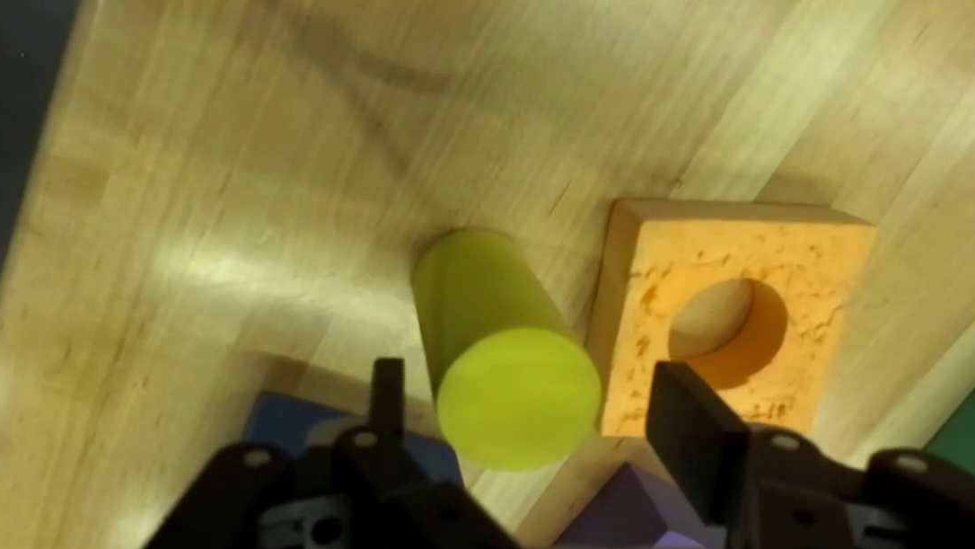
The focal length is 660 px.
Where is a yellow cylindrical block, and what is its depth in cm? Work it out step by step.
Position in the image: (513, 374)
Endpoints: (433, 391), (558, 311)
Size in pixels = √((558 - 433)² + (391 - 311)²) = 148 px
Actual size ≈ 3.5 cm
Distance = focal length × actual size / size in pixels = 660 × 3.5 / 148 = 15.6 cm
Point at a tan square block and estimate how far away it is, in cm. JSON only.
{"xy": [681, 245], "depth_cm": 19.2}
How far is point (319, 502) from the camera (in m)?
0.11
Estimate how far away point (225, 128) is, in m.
0.19
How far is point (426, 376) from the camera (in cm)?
23.0
